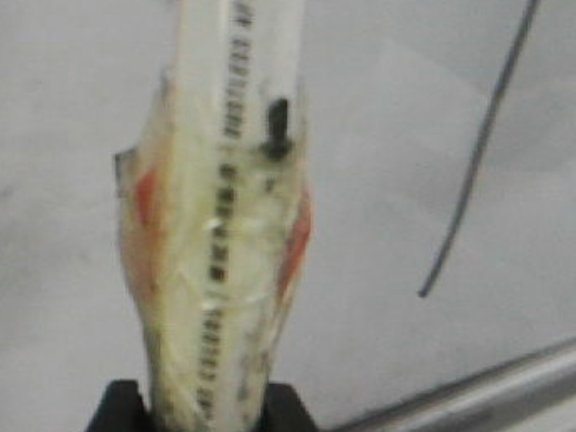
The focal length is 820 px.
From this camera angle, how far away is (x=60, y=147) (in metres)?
0.149

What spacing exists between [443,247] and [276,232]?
0.169 metres

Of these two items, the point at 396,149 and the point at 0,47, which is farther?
the point at 396,149

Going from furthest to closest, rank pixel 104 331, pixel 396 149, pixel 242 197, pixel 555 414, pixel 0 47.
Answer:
pixel 555 414
pixel 396 149
pixel 104 331
pixel 0 47
pixel 242 197

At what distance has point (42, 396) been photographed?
0.577ft

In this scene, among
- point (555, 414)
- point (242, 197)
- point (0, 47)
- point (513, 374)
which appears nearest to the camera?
point (242, 197)

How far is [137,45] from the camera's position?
150 millimetres

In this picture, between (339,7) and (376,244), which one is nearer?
(339,7)

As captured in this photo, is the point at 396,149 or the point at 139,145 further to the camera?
the point at 396,149

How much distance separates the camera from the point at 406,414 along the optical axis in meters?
0.290

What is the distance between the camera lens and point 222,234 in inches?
3.54

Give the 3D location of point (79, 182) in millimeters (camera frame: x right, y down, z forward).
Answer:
(-40, -6, 155)

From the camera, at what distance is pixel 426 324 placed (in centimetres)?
27.2

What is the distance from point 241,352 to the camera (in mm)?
97

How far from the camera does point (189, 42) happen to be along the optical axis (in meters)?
0.083

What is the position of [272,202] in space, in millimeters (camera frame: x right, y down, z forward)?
(-2, -1, 90)

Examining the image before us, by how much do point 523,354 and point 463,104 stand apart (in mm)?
142

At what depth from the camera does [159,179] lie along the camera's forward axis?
91 mm

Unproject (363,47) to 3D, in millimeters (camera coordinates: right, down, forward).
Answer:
(17, -38, 189)

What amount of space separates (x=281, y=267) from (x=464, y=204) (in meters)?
0.164

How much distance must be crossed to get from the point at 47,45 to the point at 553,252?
21.9cm

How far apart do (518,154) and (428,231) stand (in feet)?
0.126
